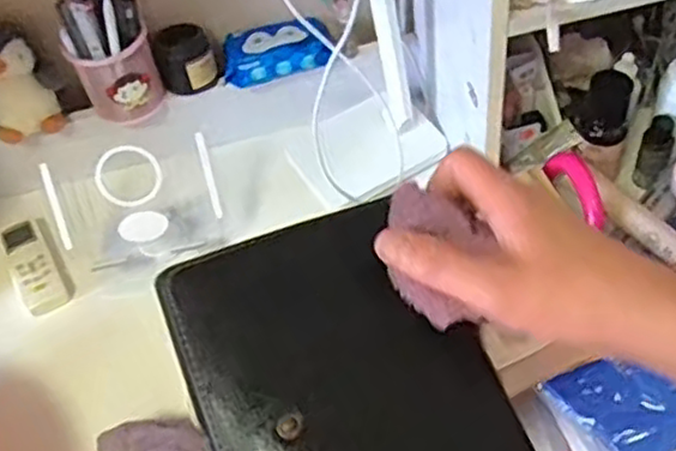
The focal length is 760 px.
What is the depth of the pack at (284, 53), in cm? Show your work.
Edge pixels: (224, 65), (331, 36)
Actual size across the line of sight ≈ 12.6 cm
Size in the image = √((331 − 224)² + (65 − 36)²) = 111 px
Distance from the camera = focal length × actual size / size in the image = 760 × 12.6 / 111 = 86.3 cm
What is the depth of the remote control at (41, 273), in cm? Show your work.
Edge pixels: (15, 223), (54, 310)
Actual size across the line of sight ≈ 10.4 cm
Size in the image = √((54 − 15)² + (310 − 223)²) = 95 px
Distance from the camera = focal length × actual size / size in the image = 760 × 10.4 / 95 = 83.2 cm
